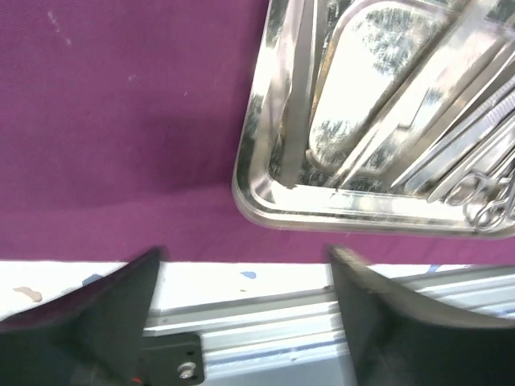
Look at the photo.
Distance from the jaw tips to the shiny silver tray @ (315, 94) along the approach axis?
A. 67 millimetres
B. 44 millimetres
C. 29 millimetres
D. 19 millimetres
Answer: A
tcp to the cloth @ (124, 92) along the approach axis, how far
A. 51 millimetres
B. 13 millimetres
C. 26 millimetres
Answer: A
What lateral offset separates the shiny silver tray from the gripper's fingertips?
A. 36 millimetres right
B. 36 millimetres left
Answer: A
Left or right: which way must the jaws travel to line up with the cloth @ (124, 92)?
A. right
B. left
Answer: B
